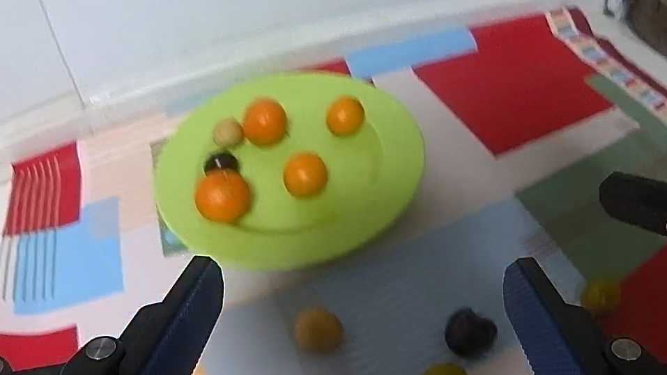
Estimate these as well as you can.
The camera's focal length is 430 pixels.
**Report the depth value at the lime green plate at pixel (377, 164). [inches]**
13.2

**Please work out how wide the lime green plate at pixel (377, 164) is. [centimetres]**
21.5

